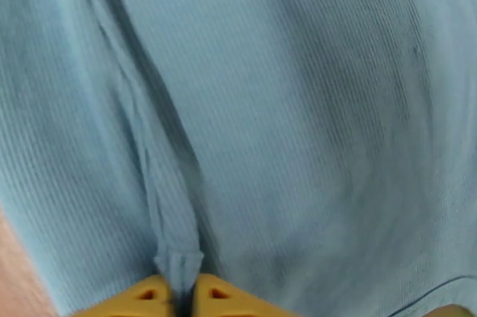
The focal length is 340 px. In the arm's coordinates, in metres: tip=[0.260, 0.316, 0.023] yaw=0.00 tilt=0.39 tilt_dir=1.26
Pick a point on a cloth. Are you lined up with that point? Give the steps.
Cloth: pixel (262, 47)
Where the gripper would land: (197, 269)
Gap right in the image ≈ 0.019 m
Gap up in the image ≈ 0.066 m
Image right, in the arm's axes = (cos(yaw), sin(yaw)) = (cos(0.00), sin(0.00)) = (1.000, 0.000)
Image up, in the arm's axes = (-sin(yaw), cos(yaw)) = (0.000, 1.000)
Move = gap right * image right + gap up * image up = 0.019 * (1.000, 0.000) + 0.066 * (0.000, 1.000) = (0.019, 0.066) m
New position = tip + move = (0.260, 0.316) + (0.019, 0.066) = (0.279, 0.382) m
Length of the move = sqrt(0.019^2 + 0.066^2) = 0.069 m
Lined up (within 0.02 m)? 0.069 >= 0.02, so no
